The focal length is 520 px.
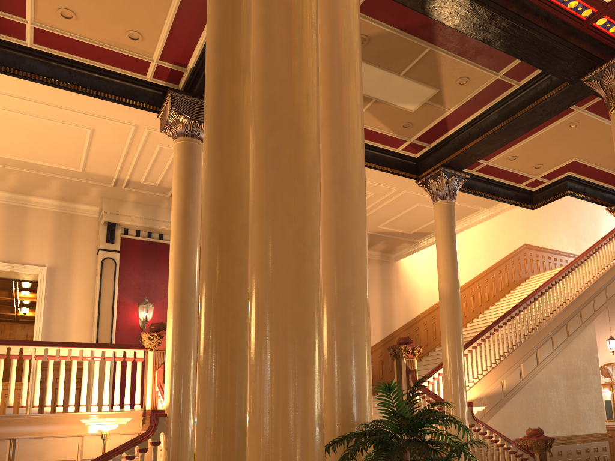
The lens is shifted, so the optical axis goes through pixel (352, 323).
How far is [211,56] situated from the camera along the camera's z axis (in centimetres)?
335

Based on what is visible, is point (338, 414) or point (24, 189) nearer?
point (338, 414)

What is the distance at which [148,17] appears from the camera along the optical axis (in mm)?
5580

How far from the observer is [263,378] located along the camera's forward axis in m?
2.26

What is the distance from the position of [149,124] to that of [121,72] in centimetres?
140

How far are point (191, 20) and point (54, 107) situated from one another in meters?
2.87

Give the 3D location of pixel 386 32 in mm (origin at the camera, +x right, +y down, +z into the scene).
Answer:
(383, -3308, 5925)

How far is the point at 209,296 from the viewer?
3.05 metres

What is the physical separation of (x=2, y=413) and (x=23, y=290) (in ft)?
15.3

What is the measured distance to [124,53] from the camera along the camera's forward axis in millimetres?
6057

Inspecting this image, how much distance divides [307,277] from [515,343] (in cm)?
1016

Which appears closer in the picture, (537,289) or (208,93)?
(208,93)

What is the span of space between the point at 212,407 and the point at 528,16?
5.23m

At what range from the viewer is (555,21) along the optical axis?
573 centimetres

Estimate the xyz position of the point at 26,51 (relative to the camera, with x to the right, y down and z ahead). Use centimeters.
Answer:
(-371, -309, 595)

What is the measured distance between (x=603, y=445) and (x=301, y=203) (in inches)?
466

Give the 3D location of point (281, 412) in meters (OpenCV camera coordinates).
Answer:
(-0.28, 0.38, 2.22)

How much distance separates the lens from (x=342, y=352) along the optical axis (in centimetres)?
341

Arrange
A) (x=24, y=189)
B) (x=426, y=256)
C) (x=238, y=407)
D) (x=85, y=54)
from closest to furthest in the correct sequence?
1. (x=238, y=407)
2. (x=85, y=54)
3. (x=24, y=189)
4. (x=426, y=256)

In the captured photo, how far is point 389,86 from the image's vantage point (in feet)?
22.7

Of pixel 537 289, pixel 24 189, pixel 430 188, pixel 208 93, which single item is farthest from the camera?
pixel 537 289

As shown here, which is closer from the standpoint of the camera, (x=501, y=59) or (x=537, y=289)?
(x=501, y=59)

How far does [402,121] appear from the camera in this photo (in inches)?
305
